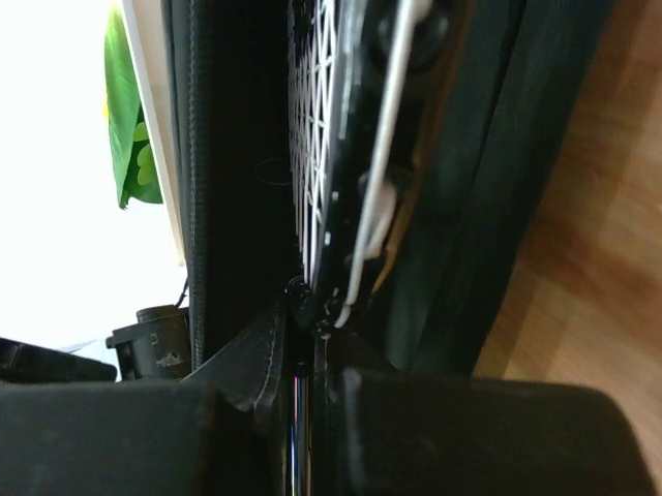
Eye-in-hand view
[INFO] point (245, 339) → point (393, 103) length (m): 0.064
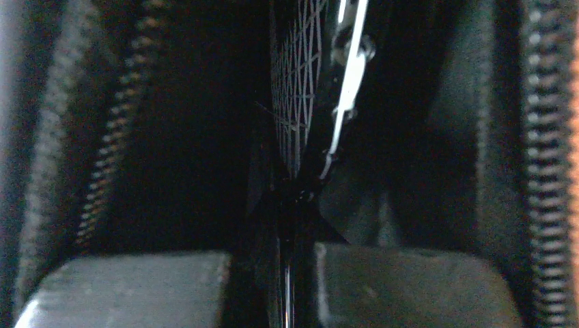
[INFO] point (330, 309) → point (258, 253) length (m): 0.043
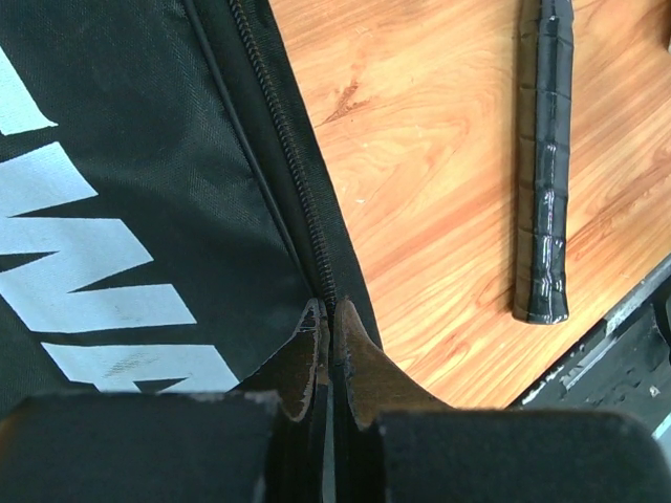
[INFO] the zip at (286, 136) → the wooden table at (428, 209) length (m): 0.084
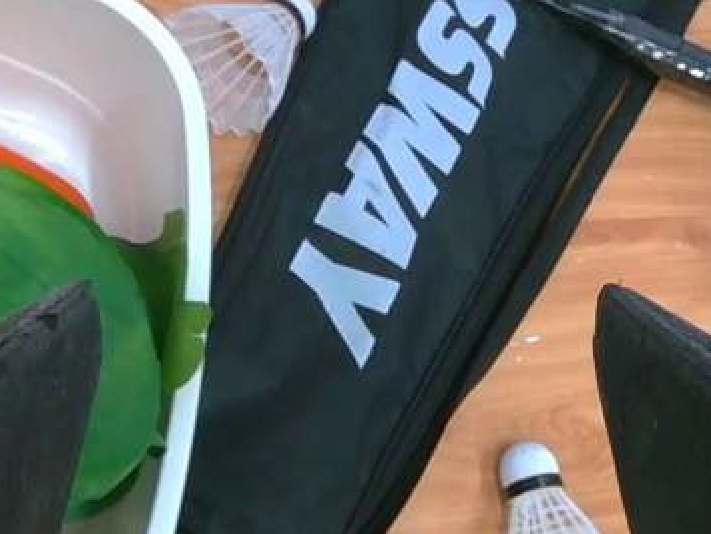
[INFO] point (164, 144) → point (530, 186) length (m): 0.199
